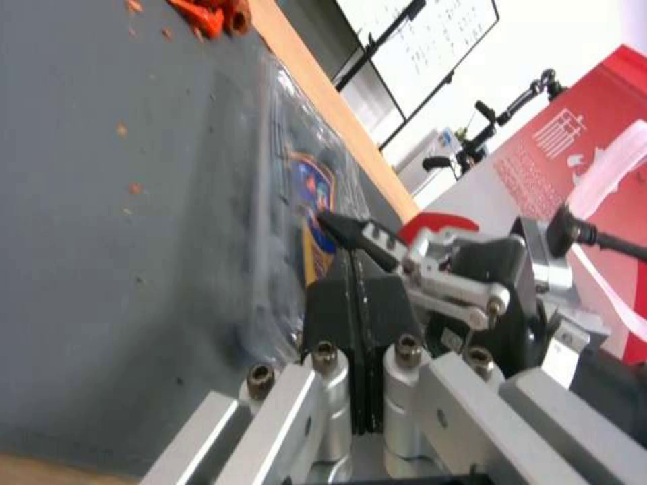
Please determine how far apart point (580, 334) and point (210, 30) are.
A. 62.2 cm
B. 28.3 cm
Answer:
B
Where along the depth axis is point (105, 308), counting from the camera?
A. 22.3 cm
B. 48.0 cm
C. 10.3 cm
D. 103.4 cm
Answer:
C
i need the depth for point (210, 30)
A. 25.9 cm
B. 37.4 cm
Answer:
A
How far off is point (246, 362) from whoever took this picture?
A. 14.1 cm
B. 23.6 cm
Answer:
A
